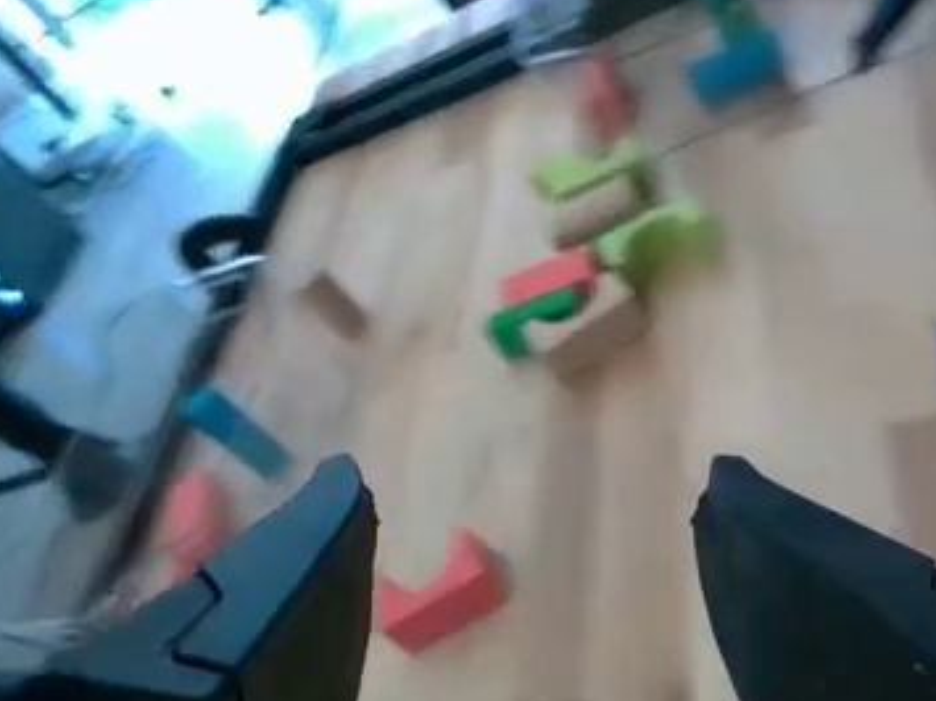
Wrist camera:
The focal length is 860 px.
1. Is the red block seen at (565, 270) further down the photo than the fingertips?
No.
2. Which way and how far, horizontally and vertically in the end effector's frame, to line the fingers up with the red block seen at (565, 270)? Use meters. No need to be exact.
Shift 0.05m right and 0.07m down.
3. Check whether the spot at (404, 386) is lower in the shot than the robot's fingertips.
No.
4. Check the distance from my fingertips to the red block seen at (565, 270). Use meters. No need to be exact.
Around 0.41m, I'd say.
